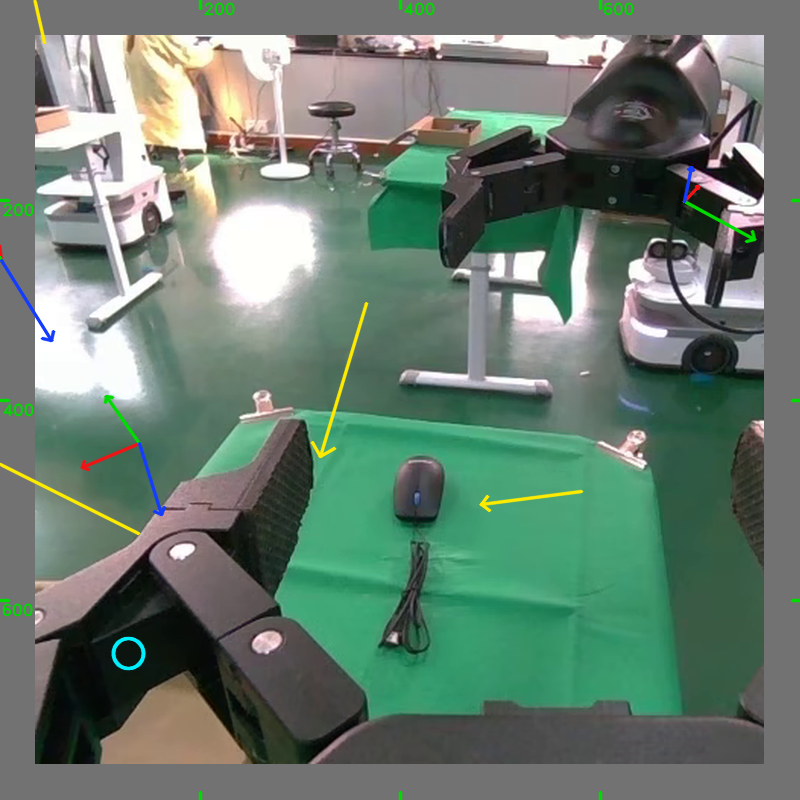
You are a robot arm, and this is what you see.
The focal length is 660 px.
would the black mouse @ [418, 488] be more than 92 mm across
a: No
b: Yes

a

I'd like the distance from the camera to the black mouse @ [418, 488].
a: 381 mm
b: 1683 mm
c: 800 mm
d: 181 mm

c

